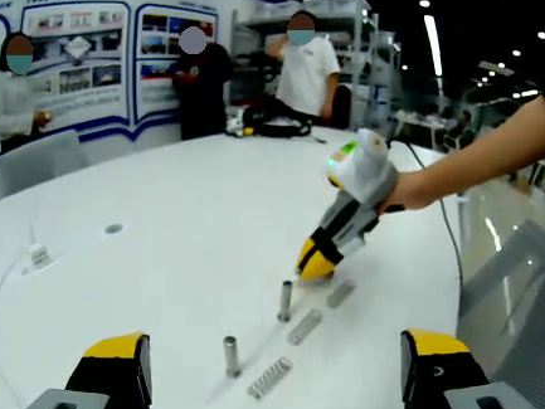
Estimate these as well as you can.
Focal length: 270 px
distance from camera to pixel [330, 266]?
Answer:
33.0 centimetres
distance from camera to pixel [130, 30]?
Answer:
164.4 centimetres
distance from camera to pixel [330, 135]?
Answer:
149.3 centimetres
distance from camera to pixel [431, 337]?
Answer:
8.5 centimetres
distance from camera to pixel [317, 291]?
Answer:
35.4 centimetres
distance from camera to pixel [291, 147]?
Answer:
114.4 centimetres
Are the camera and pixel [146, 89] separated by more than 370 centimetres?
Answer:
No
